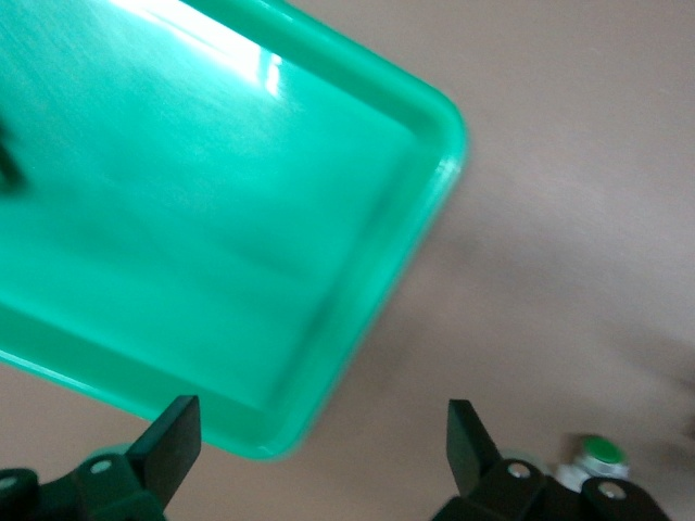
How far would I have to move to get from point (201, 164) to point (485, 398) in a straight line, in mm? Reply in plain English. Estimated: 245 mm.
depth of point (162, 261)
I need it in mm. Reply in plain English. Maybe 259 mm.
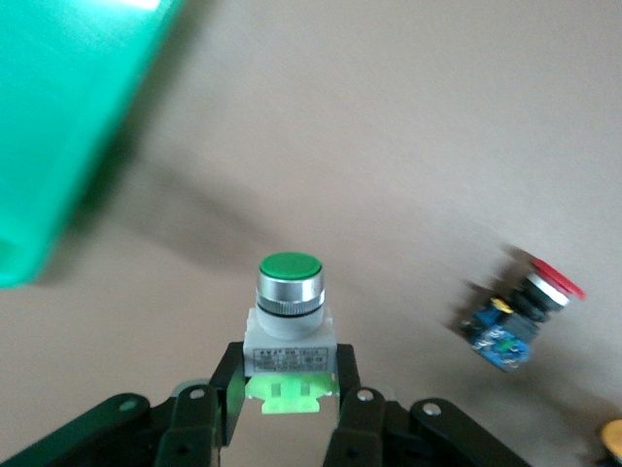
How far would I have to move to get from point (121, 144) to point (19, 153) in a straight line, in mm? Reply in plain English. Estimated: 66 mm.
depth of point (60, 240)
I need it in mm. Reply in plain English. Maybe 257 mm.
